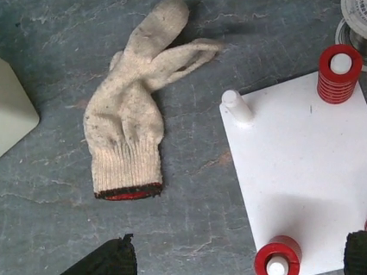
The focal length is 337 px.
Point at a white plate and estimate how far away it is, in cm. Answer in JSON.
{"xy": [313, 166], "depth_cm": 27.5}
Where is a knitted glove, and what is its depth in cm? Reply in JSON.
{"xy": [130, 118], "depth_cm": 30.8}
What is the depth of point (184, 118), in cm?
32.2
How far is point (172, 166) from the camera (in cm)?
31.6
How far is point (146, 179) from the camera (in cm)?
30.9
